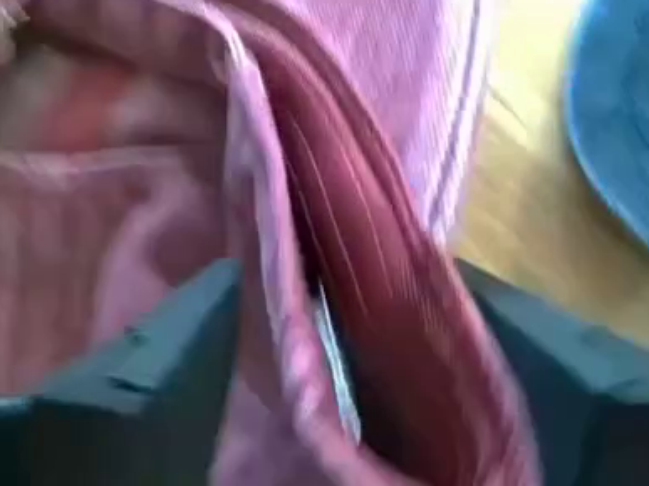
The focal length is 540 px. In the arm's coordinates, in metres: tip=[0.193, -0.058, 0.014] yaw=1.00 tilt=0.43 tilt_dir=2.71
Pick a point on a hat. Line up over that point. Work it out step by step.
Hat: at (336, 285)
Going straight down, the gripper lands at: (345, 278)
Error right in the image ≈ -0.003 m
Error up in the image ≈ -0.002 m
Image right, in the arm's axes = (cos(yaw), sin(yaw)) = (cos(1.00), sin(1.00)) = (0.540, 0.841)
Image up, in the arm's axes = (-sin(yaw), cos(yaw)) = (-0.841, 0.540)
Move = error right × image right + error up × image up = -0.003 × (0.540, 0.841) + (-0.002) × (-0.841, 0.540) = (0.000, -0.004) m
Target = tip + move = (0.193, -0.058) + (0.000, -0.004) = (0.193, -0.062) m
Distance to move = √(0.000² + (-0.004)²) = 0.004 m
Lined up before moving (within 0.02 m)? 0.004 < 0.02, so yes
